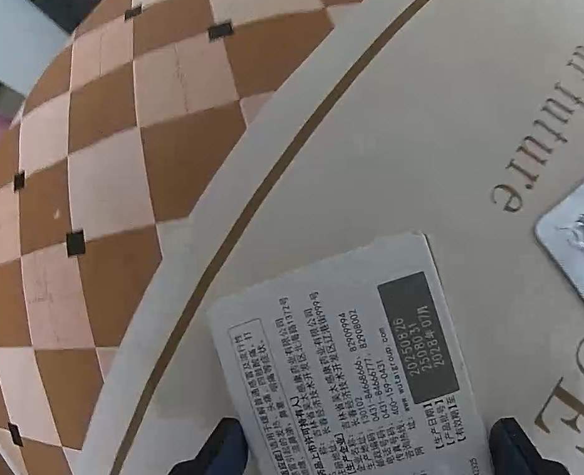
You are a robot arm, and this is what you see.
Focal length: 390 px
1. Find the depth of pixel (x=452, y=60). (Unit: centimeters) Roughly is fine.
14cm.
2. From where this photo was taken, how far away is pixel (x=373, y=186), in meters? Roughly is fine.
0.14m.
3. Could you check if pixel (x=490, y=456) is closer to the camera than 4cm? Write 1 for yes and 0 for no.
0
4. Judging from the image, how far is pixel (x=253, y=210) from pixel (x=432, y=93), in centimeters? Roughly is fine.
8cm.
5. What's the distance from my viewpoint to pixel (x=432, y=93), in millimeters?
138mm.
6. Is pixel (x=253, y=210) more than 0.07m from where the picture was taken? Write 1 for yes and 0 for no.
1
